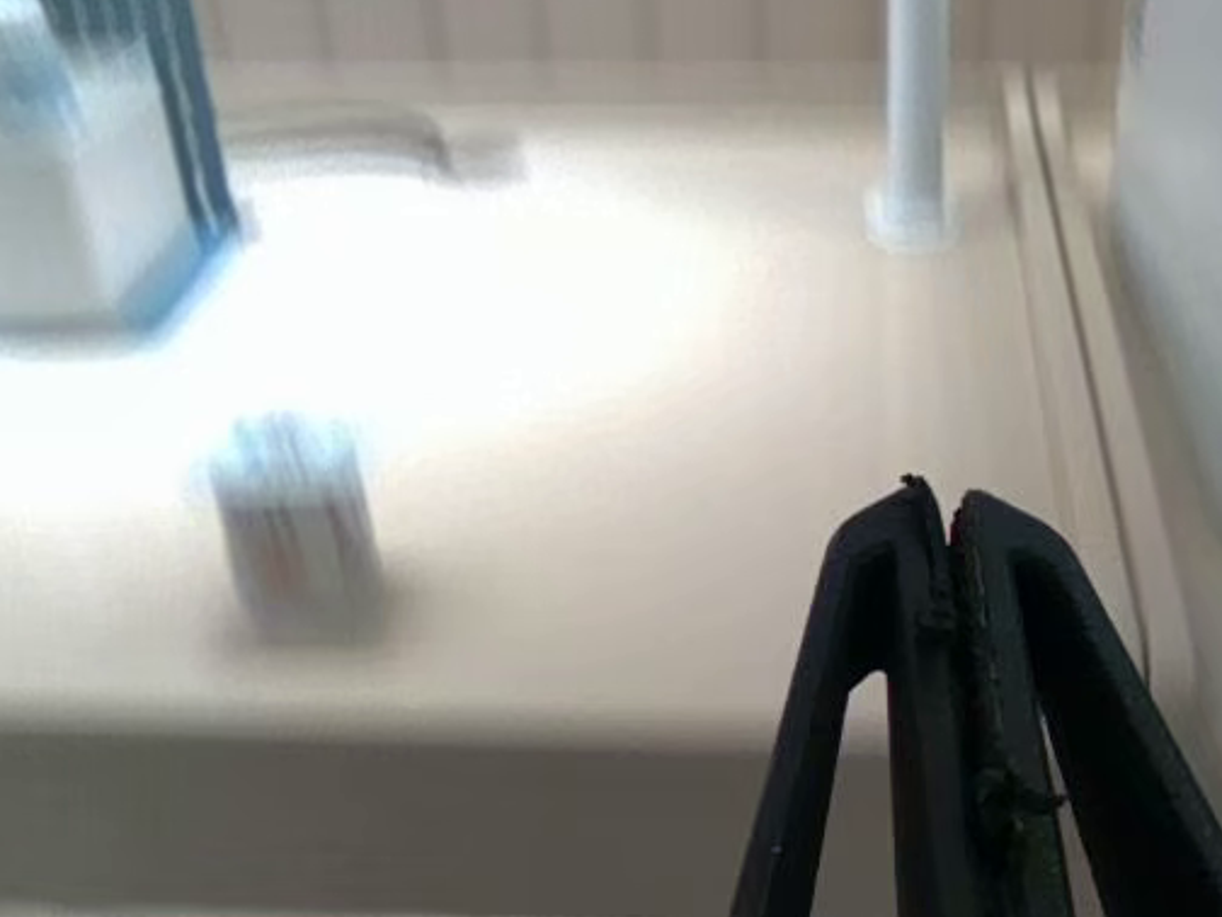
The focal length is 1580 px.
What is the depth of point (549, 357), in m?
0.747
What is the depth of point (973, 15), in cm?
105.3
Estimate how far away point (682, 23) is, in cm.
106.5
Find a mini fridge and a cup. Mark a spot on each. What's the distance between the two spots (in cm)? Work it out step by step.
Mini fridge: at (1196, 117), depth ≈ 62.1 cm
Cup: at (299, 522), depth ≈ 53.5 cm
Difference in the image plane ≈ 36.6 cm
Depth difference = 62.1 - 53.5 = 8.6 cm
Distance = sqrt(difference in the image plane^2 + depth difference^2) = sqrt(36.6^2 + 8.6^2) = 37.6 cm
